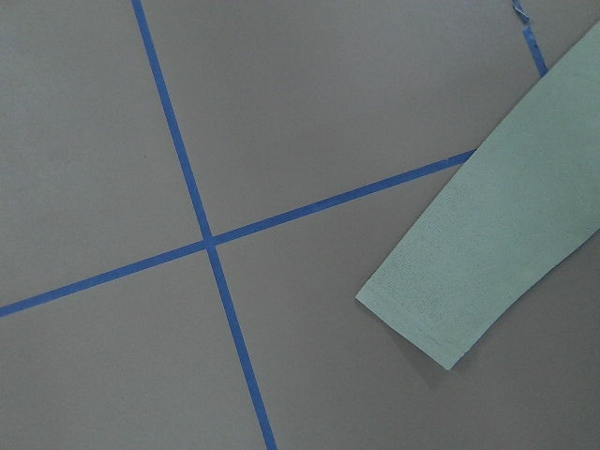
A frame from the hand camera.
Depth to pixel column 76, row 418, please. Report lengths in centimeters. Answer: approx. 45.3 centimeters
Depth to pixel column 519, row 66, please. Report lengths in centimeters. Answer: approx. 47.3 centimeters
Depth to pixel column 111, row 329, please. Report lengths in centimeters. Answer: approx. 46.1 centimeters
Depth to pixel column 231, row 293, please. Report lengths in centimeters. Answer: approx. 46.0 centimeters
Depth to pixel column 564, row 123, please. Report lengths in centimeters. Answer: approx. 46.3 centimeters
